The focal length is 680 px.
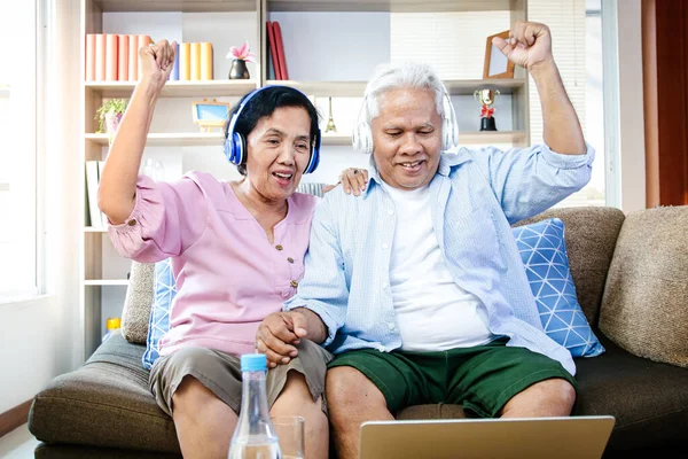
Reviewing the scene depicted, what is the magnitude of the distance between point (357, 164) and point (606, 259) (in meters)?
2.41

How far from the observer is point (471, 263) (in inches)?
67.2

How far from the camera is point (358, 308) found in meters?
1.70

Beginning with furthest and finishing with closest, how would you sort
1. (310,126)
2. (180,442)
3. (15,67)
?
(15,67), (310,126), (180,442)

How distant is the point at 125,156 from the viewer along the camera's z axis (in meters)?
1.49

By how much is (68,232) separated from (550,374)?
3.18 metres

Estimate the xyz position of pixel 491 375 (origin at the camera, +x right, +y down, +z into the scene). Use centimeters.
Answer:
(33, 33, 152)

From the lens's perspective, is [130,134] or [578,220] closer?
[130,134]

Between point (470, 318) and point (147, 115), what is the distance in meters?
0.90

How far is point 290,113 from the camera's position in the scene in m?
1.79

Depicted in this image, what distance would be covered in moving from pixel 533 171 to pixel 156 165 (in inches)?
122

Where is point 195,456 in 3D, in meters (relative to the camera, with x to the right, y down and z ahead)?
(-0.30, 0.45, 1.35)

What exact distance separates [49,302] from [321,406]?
98.9 inches

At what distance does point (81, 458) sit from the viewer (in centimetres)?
161

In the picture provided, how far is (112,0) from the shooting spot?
4.22m

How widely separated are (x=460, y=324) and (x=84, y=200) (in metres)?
2.94

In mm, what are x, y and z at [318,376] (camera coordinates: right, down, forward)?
(-56, 320, 1468)

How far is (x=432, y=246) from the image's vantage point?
1.73m

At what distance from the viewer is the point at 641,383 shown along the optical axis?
167cm

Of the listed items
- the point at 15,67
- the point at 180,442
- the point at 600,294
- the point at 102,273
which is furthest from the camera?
the point at 102,273

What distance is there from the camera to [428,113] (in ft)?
5.69

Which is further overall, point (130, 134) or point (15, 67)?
point (15, 67)

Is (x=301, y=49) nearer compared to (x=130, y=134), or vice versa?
(x=130, y=134)
